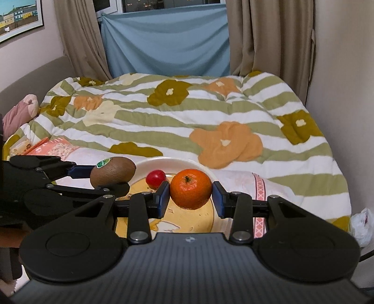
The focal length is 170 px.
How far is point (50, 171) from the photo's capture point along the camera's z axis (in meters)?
0.15

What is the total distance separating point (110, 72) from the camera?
58.30 inches

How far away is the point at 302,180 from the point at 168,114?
63.2 cm

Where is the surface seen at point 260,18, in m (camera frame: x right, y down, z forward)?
(0.437, -0.769, 0.795)

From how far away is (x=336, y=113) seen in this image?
0.71 metres

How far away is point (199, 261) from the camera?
46 mm

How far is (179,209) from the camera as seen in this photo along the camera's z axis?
256 millimetres

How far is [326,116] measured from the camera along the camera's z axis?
2.714 feet

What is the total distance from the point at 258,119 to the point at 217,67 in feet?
2.77

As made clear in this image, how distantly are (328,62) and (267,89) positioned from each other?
480 millimetres

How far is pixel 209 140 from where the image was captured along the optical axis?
661 mm

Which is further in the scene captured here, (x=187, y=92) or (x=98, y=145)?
(x=187, y=92)

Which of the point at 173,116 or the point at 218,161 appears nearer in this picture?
the point at 218,161

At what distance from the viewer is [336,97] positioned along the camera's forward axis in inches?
27.66

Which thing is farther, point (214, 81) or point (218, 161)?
point (214, 81)

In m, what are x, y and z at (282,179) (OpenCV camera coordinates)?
(0.287, 0.109, 0.479)

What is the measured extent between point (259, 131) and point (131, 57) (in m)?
1.34
